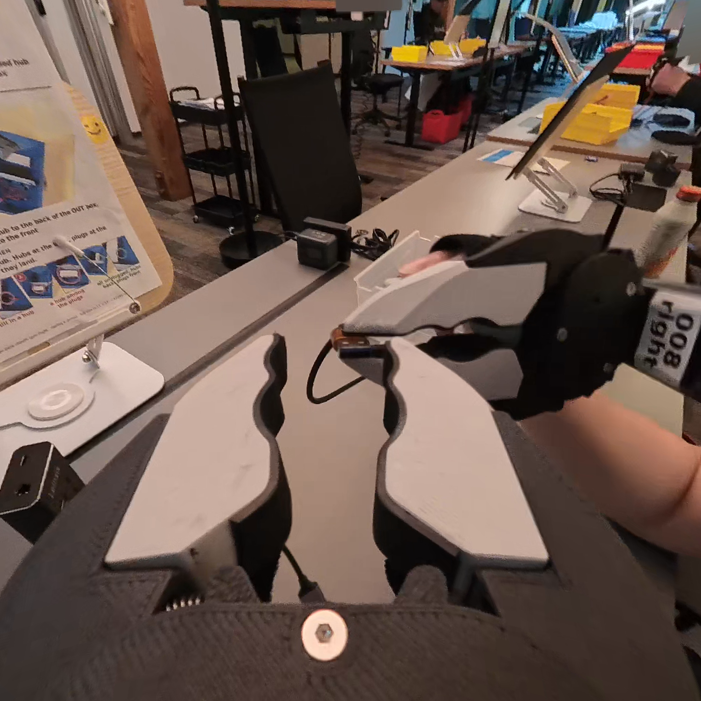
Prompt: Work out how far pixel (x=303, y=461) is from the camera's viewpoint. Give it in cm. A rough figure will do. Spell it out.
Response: forty-four centimetres

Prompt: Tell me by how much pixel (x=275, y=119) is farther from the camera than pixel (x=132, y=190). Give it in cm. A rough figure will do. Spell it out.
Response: fifty-four centimetres

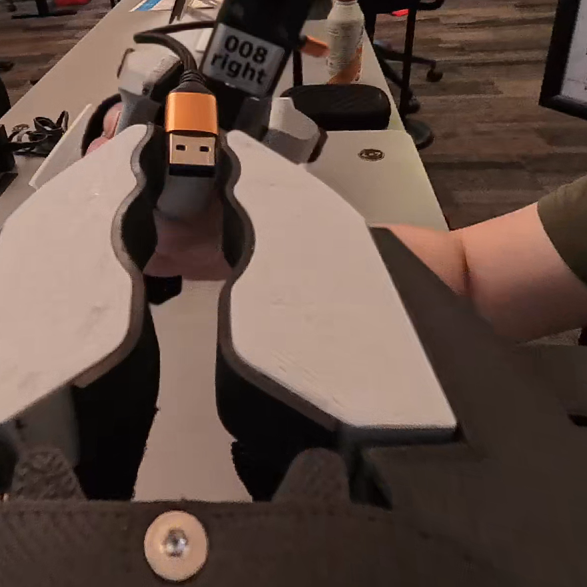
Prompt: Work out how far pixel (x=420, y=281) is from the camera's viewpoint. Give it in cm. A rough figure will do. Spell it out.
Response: nine centimetres

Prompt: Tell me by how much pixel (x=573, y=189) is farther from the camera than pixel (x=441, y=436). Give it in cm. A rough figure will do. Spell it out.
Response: thirty-six centimetres

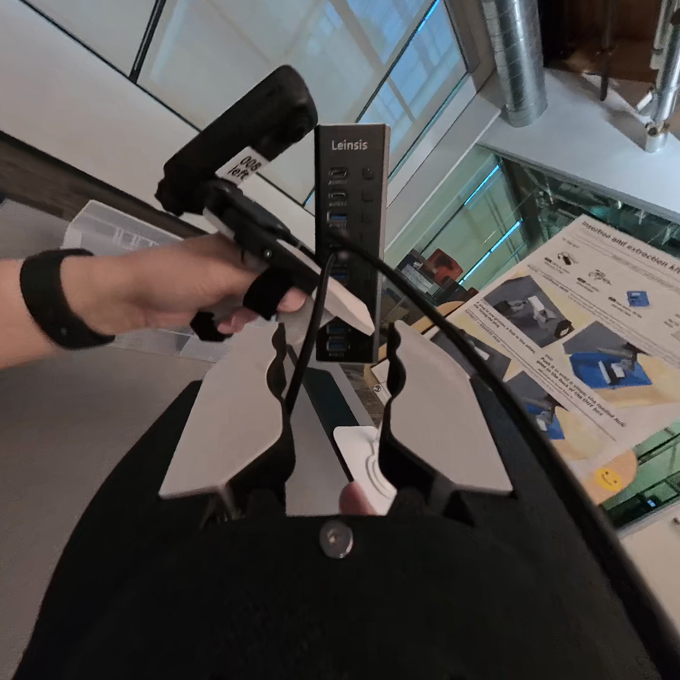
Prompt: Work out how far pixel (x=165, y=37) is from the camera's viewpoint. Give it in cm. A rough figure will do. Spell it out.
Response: one hundred eighty-seven centimetres

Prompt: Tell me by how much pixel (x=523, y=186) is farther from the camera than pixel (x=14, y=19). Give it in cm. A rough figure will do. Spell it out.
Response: two hundred fifty-five centimetres

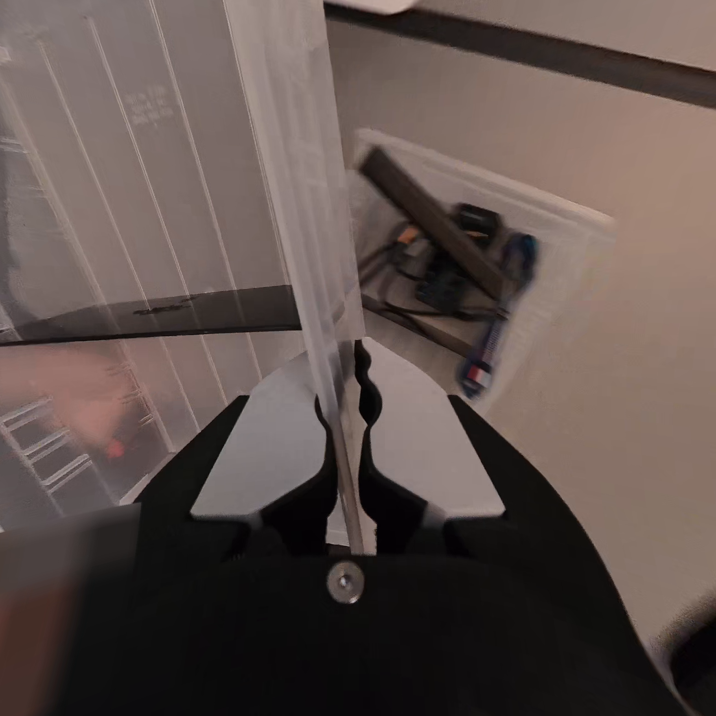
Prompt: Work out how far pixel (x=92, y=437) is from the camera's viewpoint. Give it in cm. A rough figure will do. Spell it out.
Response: twenty centimetres

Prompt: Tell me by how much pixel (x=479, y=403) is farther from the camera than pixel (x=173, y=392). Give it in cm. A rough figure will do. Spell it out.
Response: sixteen centimetres

